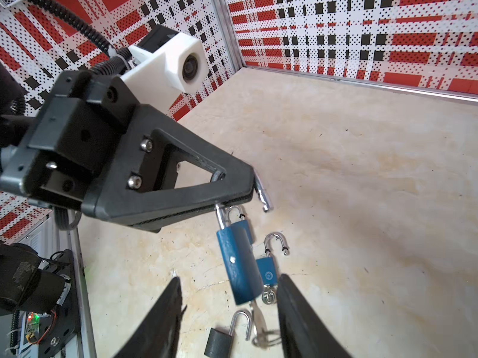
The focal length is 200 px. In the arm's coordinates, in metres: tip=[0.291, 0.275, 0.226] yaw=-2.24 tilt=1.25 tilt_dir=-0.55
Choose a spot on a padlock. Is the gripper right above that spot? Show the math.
Padlock: at (239, 266)
Going straight down, the gripper lands at: (224, 289)
Offset right in the picture ~ 0.009 m
Offset up in the picture ~ 0.007 m
Picture right, in the arm's axes = (cos(yaw), sin(yaw)) = (cos(-2.24), sin(-2.24)) = (-0.620, -0.784)
Picture up, in the arm's axes = (-sin(yaw), cos(yaw)) = (0.784, -0.620)
Move = offset right * picture right + offset up * picture up = 0.009 * (-0.620, -0.784) + 0.007 * (0.784, -0.620) = (0.000, -0.011) m
Target = tip + move = (0.291, 0.275) + (0.000, -0.011) = (0.291, 0.264) m
Length of the move = sqrt(0.000**2 + (-0.011)**2) = 0.011 m
Lined up (within 0.02 m)? 0.011 < 0.02, so yes
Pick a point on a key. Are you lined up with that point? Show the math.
Key: at (259, 325)
Going straight down, the gripper lands at: (224, 289)
Offset right in the picture ~ -0.026 m (as if seen from straight overhead; perspective puts the point's pixel right of the landing spot)
Offset up in the picture ~ 0.018 m (as if seen from straight overhead; perspective puts the point's pixel below the landing spot)
Picture right, in the arm's axes = (cos(yaw), sin(yaw)) = (cos(-2.24), sin(-2.24)) = (-0.620, -0.784)
Picture up, in the arm's axes = (-sin(yaw), cos(yaw)) = (0.784, -0.620)
Move = offset right * picture right + offset up * picture up = -0.026 * (-0.620, -0.784) + 0.018 * (0.784, -0.620) = (0.030, 0.009) m
Target = tip + move = (0.291, 0.275) + (0.030, 0.009) = (0.321, 0.284) m
Length of the move = sqrt(0.030**2 + 0.009**2) = 0.031 m
Lined up (within 0.02 m)? 0.031 >= 0.02, so no
